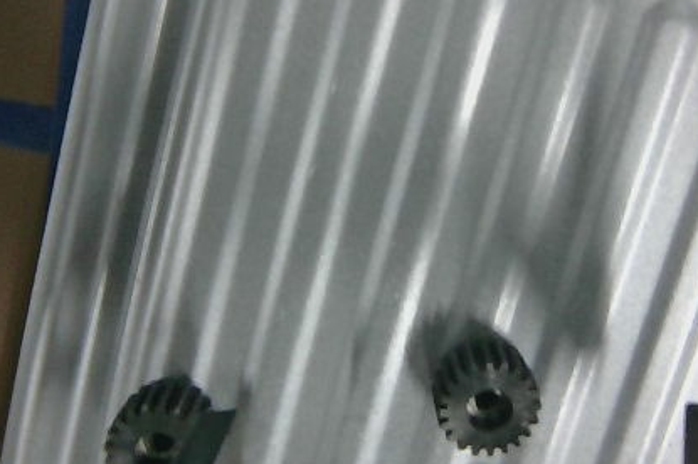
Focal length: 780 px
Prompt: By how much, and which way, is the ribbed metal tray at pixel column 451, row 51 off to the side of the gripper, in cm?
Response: 0.2 centimeters left

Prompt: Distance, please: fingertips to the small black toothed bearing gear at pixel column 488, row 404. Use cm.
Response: about 0.9 centimeters

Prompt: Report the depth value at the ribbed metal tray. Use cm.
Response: about 15.7 centimeters

